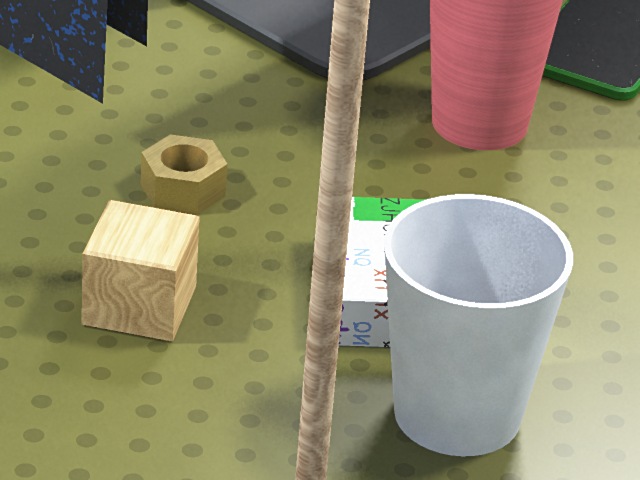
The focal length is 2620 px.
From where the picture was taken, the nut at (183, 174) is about 4.3 feet away.
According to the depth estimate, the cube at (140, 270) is 4.0 feet from the camera.
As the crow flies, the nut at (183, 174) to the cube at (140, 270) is 0.4 feet.
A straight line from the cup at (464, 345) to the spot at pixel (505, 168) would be 0.8 feet long.
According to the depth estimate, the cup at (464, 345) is 3.7 feet from the camera.
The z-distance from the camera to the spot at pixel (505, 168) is 4.5 feet.
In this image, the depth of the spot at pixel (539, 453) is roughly 3.9 feet.
